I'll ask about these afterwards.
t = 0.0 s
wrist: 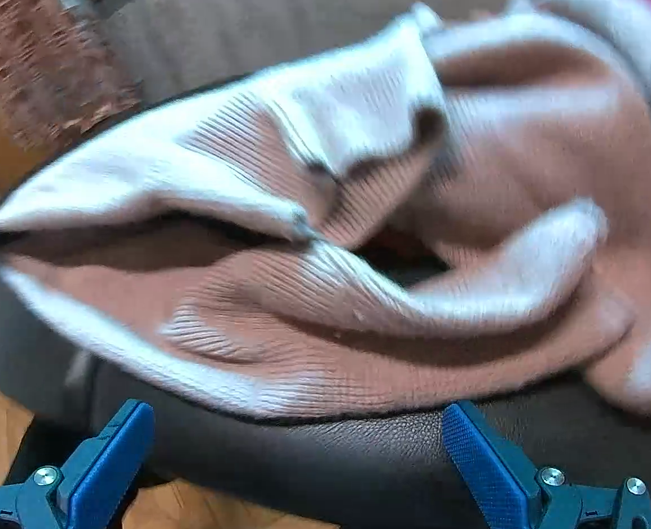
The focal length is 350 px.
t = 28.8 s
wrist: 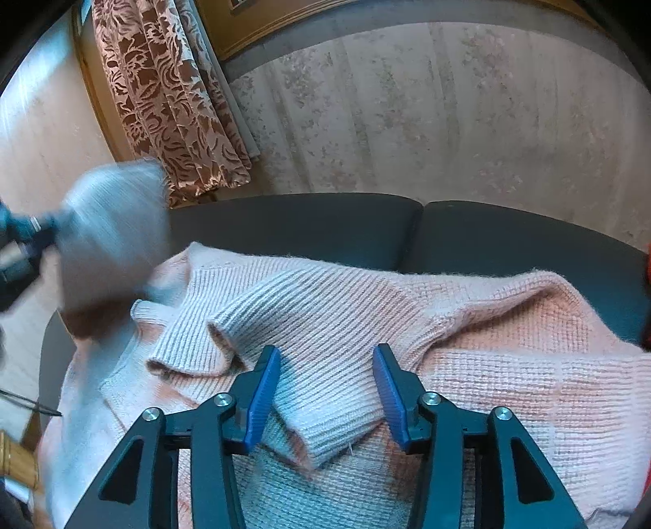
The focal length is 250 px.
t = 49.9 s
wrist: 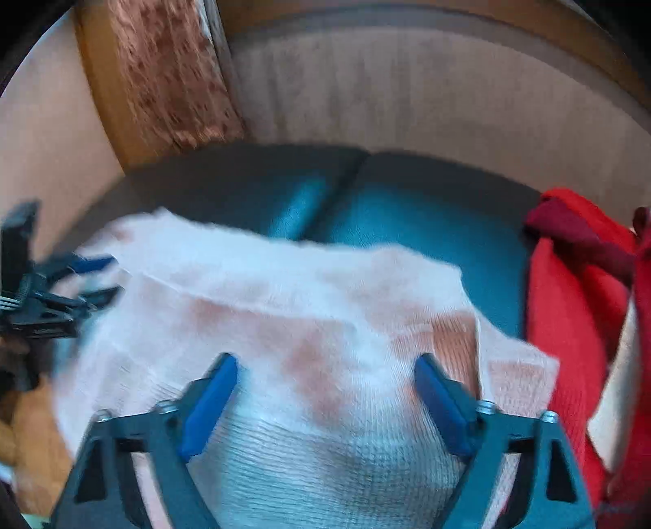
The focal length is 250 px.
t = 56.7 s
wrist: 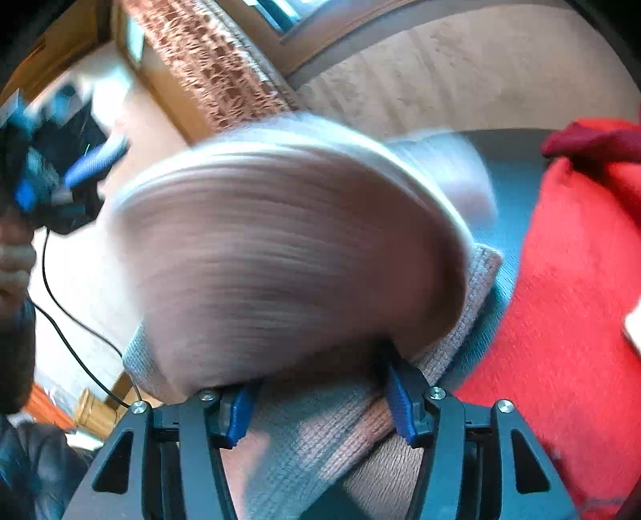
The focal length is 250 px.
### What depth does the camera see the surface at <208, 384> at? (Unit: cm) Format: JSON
{"value_cm": 8.1}

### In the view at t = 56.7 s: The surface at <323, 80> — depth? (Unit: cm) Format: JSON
{"value_cm": 57.6}

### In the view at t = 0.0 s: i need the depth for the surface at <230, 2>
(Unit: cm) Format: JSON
{"value_cm": 57.3}

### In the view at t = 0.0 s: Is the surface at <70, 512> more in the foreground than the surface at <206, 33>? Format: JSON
{"value": true}

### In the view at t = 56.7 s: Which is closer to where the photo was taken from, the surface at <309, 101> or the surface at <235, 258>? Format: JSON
{"value": "surface at <235, 258>"}

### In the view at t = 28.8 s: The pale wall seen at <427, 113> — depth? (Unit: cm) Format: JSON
{"value_cm": 33.5}

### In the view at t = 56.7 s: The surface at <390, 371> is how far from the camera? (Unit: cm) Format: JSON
{"value_cm": 8.8}

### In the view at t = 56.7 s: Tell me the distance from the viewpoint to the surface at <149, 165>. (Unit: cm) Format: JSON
{"value_cm": 152.8}

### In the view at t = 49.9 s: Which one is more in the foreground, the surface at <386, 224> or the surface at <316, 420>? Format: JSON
{"value": "surface at <316, 420>"}

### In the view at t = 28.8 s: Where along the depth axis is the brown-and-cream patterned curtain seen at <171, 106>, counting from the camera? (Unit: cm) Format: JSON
{"value_cm": 38.5}

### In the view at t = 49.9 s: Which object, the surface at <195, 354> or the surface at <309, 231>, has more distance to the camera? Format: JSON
{"value": "surface at <309, 231>"}

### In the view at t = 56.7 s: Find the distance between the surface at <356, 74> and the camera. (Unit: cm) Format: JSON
{"value_cm": 50.2}

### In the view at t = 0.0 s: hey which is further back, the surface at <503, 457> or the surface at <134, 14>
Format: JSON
{"value": "surface at <134, 14>"}

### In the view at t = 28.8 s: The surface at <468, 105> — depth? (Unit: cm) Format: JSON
{"value_cm": 28.4}

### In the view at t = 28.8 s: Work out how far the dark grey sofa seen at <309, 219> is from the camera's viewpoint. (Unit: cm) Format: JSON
{"value_cm": 26.7}

